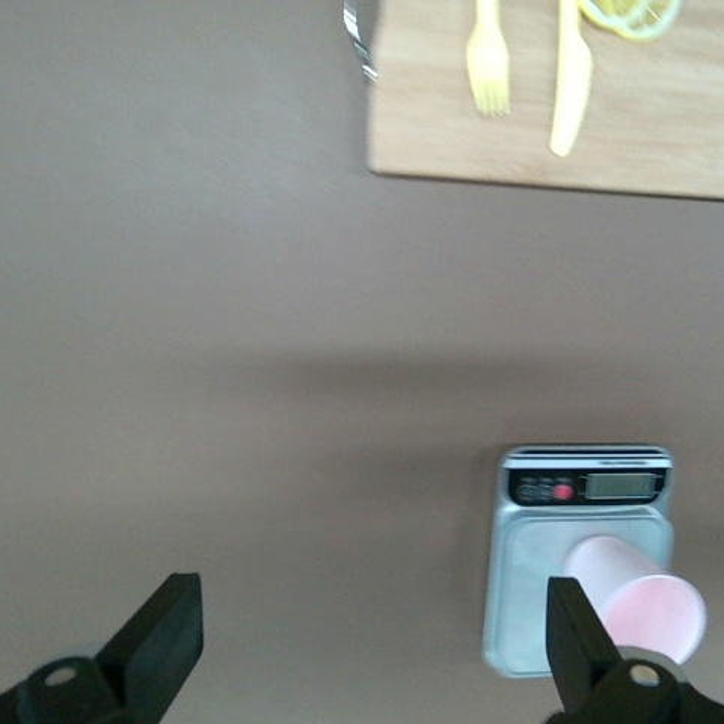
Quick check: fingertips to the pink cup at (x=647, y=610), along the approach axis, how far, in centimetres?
21.7 cm
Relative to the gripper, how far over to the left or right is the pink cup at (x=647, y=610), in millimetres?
168 mm to the right
